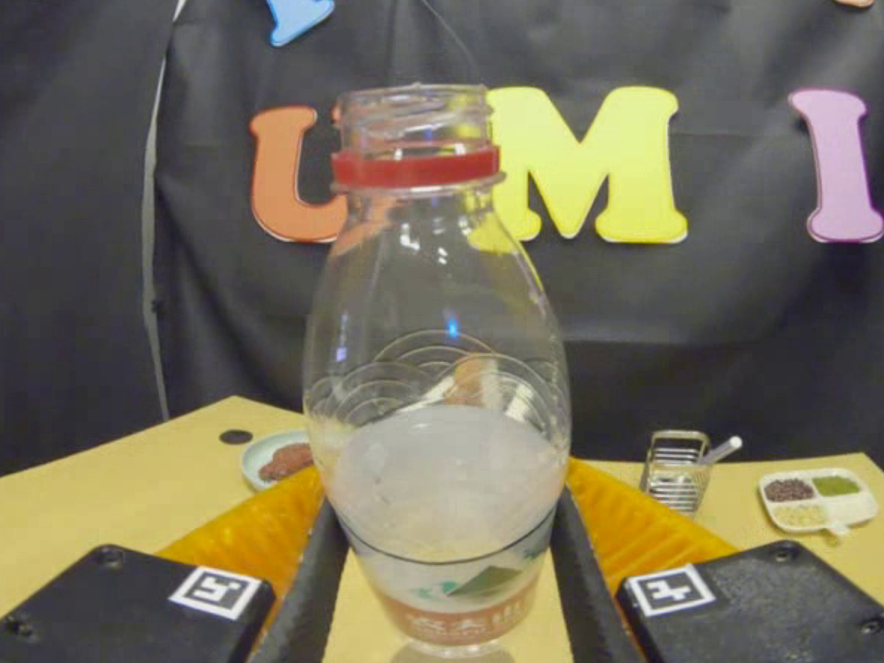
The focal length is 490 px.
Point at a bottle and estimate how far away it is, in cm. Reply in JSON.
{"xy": [435, 375], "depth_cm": 8.9}
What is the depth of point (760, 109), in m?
0.633
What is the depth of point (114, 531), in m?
0.399
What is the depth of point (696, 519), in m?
0.436
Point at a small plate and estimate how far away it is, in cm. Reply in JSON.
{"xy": [284, 438], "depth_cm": 67.0}
